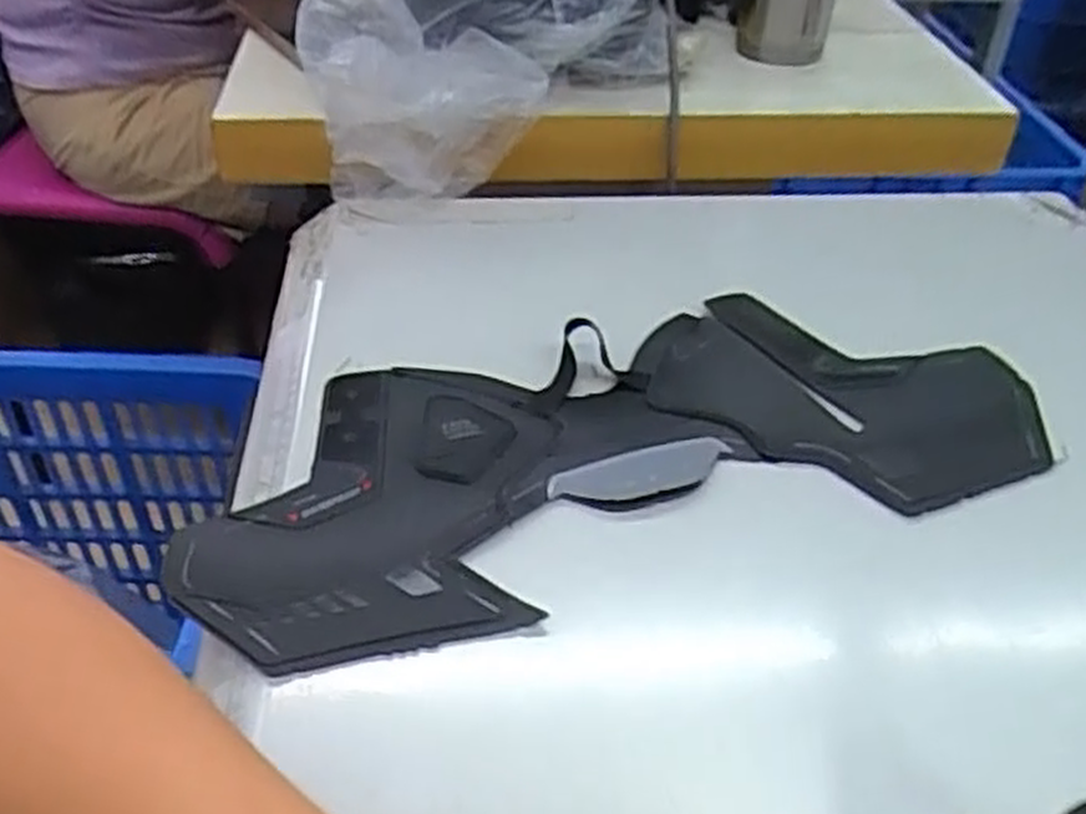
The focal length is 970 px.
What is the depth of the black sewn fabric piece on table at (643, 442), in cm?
45.6
